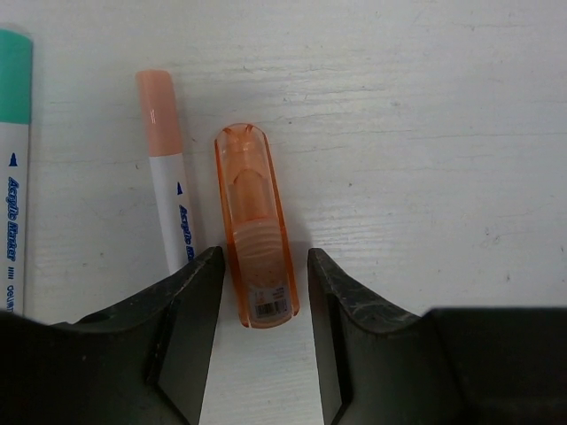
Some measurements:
- farther one between the spot at pixel 215,188 and the spot at pixel 485,289: The spot at pixel 485,289.
- farther one between the spot at pixel 62,86 and the spot at pixel 404,242: The spot at pixel 404,242.
- farther one between the spot at pixel 557,220 and the spot at pixel 91,158: The spot at pixel 557,220.
- straight-line distance the spot at pixel 215,188 to the spot at pixel 35,25: 8.5 centimeters.
